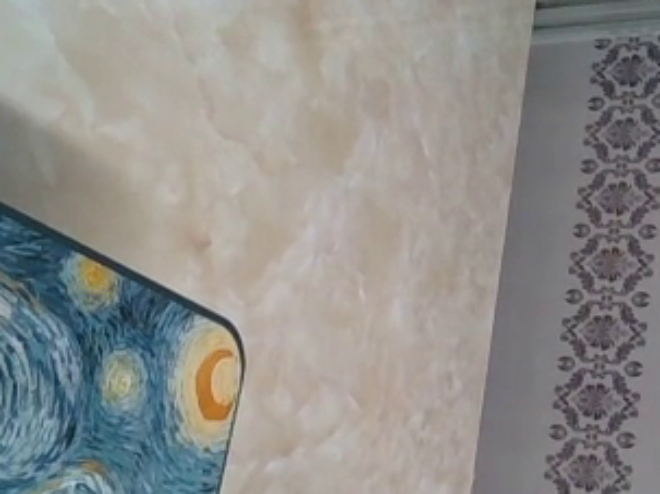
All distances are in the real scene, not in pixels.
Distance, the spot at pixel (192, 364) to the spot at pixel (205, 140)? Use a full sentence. distance from the spot at pixel (192, 364) to the spot at pixel (205, 140) is roughly 148 millimetres
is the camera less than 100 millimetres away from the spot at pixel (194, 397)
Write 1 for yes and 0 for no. 0
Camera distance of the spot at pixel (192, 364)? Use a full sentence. The spot at pixel (192, 364) has a depth from the camera of 217 millimetres.
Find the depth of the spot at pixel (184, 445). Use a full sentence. The spot at pixel (184, 445) sits 214 millimetres from the camera.
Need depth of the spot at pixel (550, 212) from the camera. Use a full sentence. The distance from the camera to the spot at pixel (550, 212) is 772 millimetres.
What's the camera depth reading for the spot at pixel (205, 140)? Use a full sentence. From the viewpoint of this photo, the spot at pixel (205, 140) is 346 millimetres away.
